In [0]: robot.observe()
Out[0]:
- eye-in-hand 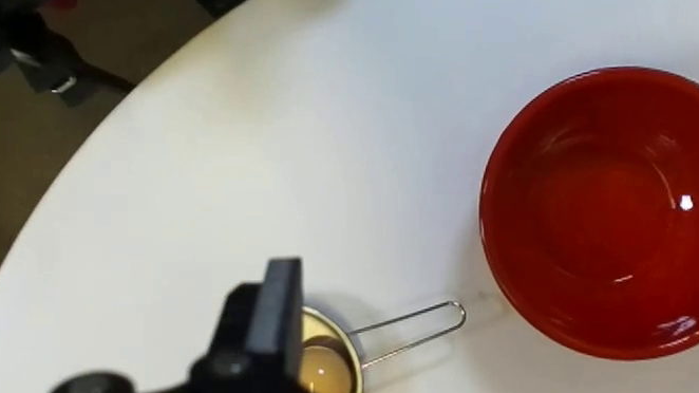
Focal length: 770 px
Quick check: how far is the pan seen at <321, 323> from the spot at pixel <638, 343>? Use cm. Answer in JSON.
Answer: {"estimate_cm": 19.3}
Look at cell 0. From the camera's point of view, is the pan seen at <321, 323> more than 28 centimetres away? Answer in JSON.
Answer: {"estimate": true}
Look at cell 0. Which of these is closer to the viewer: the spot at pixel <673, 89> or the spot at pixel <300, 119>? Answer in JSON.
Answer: {"estimate": "spot at pixel <673, 89>"}
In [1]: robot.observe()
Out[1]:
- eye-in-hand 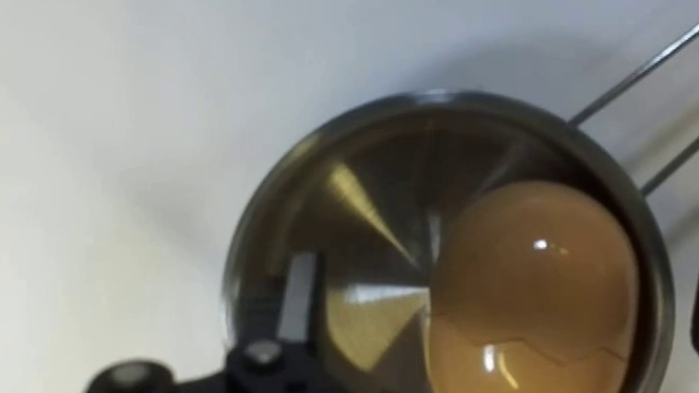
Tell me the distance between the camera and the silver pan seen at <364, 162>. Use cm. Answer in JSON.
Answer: {"estimate_cm": 19.0}
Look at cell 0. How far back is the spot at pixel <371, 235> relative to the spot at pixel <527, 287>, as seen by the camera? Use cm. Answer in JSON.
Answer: {"estimate_cm": 7.3}
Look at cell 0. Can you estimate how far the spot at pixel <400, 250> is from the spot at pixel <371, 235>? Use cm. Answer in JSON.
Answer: {"estimate_cm": 2.2}
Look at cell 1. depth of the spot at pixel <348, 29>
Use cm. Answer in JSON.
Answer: {"estimate_cm": 19.8}
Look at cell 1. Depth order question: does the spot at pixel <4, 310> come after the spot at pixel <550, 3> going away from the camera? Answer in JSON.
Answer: {"estimate": true}
